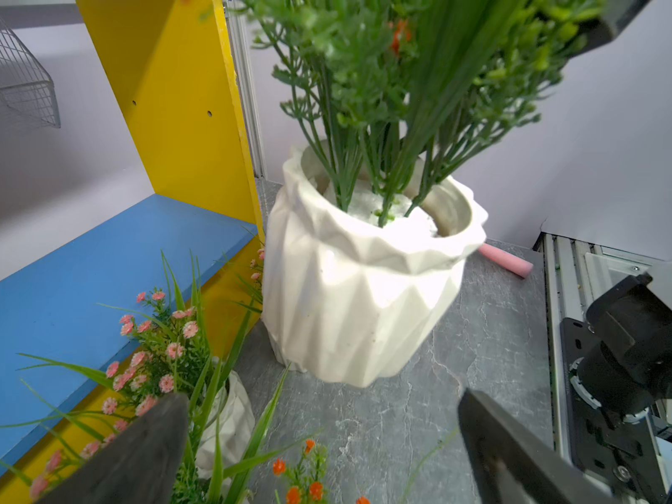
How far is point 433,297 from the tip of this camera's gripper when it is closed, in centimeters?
5.4

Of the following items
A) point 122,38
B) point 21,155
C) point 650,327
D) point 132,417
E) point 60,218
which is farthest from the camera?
point 60,218

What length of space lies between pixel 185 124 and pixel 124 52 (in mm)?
94

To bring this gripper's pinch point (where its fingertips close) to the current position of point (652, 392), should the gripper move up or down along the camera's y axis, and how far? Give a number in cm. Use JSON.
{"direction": "down", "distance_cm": 6.9}

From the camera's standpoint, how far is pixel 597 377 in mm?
324

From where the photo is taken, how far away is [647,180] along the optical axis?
49.2cm

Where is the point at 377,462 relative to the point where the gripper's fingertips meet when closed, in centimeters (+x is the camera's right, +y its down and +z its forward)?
(4.9, 15.8, 20.8)

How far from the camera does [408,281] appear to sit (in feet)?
0.33

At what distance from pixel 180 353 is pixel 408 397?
0.27 meters

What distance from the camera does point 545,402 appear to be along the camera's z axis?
0.35m

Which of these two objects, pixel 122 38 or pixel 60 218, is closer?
pixel 122 38

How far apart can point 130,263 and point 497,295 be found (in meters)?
0.52

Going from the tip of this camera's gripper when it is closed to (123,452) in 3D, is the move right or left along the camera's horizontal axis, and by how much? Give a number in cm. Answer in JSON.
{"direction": "left", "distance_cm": 4.5}

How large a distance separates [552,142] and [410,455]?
0.52 meters

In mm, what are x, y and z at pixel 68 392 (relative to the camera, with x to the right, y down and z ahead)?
(-205, 101, 205)

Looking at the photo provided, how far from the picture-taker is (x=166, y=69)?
0.946 feet

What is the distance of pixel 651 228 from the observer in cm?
52.8

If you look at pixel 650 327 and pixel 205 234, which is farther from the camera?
pixel 205 234

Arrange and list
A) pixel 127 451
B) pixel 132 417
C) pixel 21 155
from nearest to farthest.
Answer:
1. pixel 127 451
2. pixel 132 417
3. pixel 21 155

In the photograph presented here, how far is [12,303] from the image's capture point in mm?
265

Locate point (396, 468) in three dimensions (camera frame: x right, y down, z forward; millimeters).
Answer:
(61, 210, 300)

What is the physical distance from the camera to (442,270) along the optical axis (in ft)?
0.35

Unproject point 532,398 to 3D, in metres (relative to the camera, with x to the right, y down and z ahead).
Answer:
(0.234, 0.164, 0.357)

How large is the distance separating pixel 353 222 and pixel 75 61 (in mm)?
601

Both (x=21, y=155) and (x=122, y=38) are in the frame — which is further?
(x=21, y=155)

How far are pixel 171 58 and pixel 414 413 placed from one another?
0.45 m

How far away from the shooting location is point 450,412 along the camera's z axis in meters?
0.34
